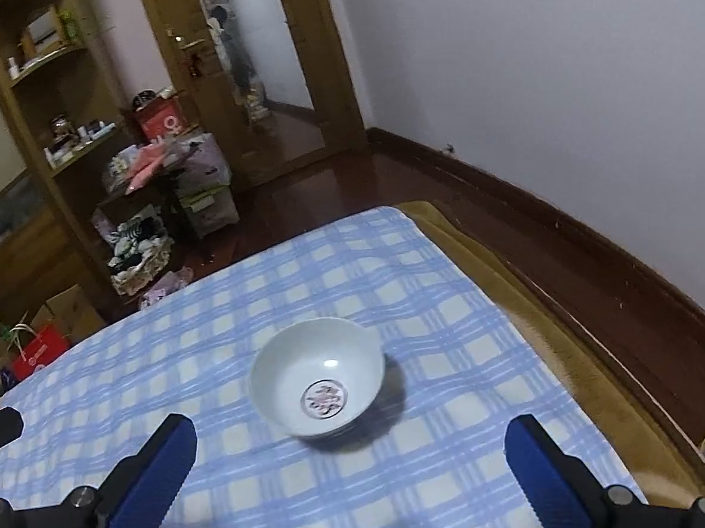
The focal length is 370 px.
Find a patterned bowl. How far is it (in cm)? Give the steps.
Pixel: (318, 376)
Opposite edges: (252, 402), (383, 353)
Span in the image = sqrt((383 - 252)^2 + (402 - 353)^2) = 140 px
Actual span: about 11.6 cm
Depth = focal length * actual span / span in the image = 370 * 11.6 / 140 = 30.7 cm
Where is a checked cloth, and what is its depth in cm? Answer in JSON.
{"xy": [328, 523], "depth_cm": 24.3}
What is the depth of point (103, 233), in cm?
129.3
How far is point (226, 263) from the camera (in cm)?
140.6
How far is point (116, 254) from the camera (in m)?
1.236
